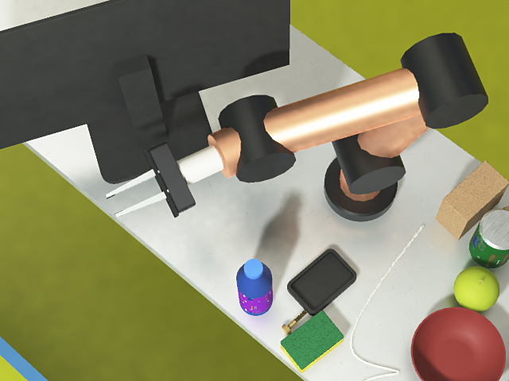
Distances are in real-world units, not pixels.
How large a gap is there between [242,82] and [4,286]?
97.1 centimetres

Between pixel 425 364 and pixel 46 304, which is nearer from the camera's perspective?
pixel 425 364

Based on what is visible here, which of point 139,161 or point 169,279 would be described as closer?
point 139,161

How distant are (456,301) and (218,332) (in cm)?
86.3

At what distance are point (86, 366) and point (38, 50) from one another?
113.0 centimetres

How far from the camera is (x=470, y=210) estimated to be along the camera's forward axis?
1.717 meters

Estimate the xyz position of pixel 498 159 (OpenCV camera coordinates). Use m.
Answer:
(0.638, -0.080, 2.638)

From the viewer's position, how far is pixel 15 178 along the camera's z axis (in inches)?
104.42

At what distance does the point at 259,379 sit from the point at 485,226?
92.2 centimetres

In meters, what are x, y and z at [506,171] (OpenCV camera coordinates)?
(0.656, -0.051, 2.626)

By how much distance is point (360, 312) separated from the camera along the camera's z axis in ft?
5.743

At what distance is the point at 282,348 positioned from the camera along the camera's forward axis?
171.9 centimetres

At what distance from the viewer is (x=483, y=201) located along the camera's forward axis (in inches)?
67.84

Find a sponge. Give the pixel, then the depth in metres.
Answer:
[312,341], 1.701 metres

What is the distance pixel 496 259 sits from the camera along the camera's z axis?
1726 millimetres

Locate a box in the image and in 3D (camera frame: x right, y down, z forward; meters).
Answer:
(472, 200), at (0.372, 0.017, 1.724)

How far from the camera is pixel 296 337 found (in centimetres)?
170.5

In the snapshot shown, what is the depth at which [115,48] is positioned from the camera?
1595 mm

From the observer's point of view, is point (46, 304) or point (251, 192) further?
point (46, 304)
